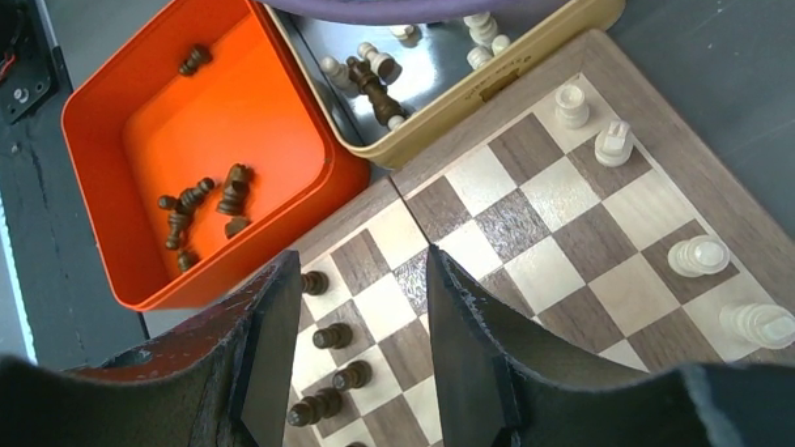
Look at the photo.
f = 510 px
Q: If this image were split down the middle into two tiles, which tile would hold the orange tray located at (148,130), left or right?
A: left
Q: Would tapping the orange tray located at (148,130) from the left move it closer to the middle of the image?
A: yes
